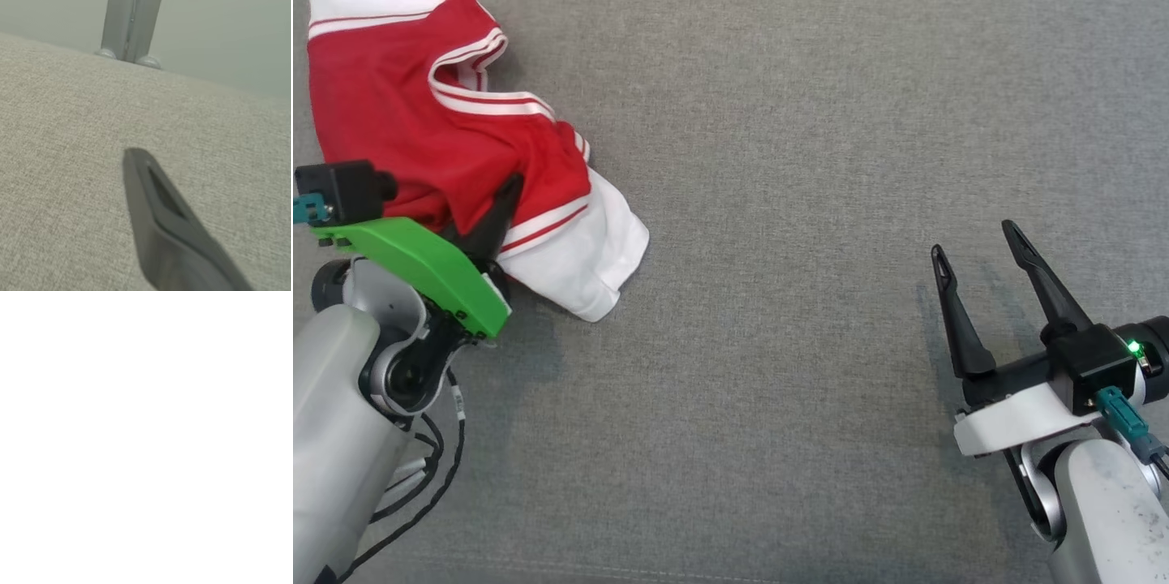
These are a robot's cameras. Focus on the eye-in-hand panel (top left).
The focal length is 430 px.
The z-distance from the camera to the counter @ [29, 77] is 29 cm.
Between the spot at pixel [265, 253] and the spot at pixel [281, 4], the lens is nearest to the spot at pixel [265, 253].
The counter @ [29, 77] lies at a distance from the spot at pixel [281, 4] of about 42 cm.
Between the spot at pixel [26, 120] and the spot at pixel [40, 255], the distance is 10 cm.
The distance from the camera to the spot at pixel [40, 255] is 17 cm.
Of the spot at pixel [284, 237] and the spot at pixel [105, 247], the lower depth value goes to the spot at pixel [105, 247].
The Euclidean distance from the spot at pixel [105, 247] to the spot at pixel [284, 237] measures 8 cm.
